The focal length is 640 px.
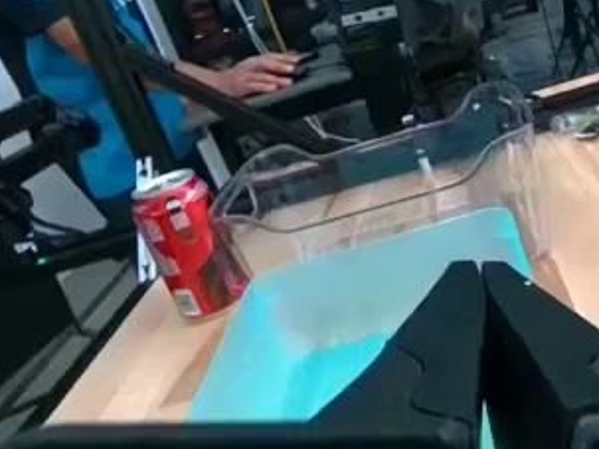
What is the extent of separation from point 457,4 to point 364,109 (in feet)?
2.345

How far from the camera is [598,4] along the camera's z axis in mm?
2904

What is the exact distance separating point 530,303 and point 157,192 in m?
0.493

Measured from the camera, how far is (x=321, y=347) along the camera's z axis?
1.552 ft

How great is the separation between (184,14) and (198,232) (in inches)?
140.87

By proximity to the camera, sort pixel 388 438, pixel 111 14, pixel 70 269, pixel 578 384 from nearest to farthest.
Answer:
pixel 388 438 < pixel 578 384 < pixel 111 14 < pixel 70 269

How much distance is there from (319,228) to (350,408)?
16.17 inches

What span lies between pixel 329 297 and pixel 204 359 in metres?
0.129

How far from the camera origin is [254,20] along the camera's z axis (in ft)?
12.217

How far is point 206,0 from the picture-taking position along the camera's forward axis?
12.420 ft

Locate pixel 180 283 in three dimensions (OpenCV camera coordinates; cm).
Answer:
(-9.6, 4.9, 57.4)

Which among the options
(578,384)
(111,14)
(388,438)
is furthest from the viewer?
(111,14)

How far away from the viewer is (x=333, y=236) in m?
0.481

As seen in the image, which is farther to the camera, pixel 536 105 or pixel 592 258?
pixel 536 105

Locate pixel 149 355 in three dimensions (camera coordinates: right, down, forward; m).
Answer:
(-0.121, 0.108, 0.579)

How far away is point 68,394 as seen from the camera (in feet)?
1.870

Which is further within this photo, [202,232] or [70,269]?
[70,269]

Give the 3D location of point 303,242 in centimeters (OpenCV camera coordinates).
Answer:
(0.5, 1.2, 48.1)

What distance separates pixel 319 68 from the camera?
1.268m

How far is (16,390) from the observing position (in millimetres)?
2789

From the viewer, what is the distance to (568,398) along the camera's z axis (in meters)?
0.060

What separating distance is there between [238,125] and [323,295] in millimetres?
368
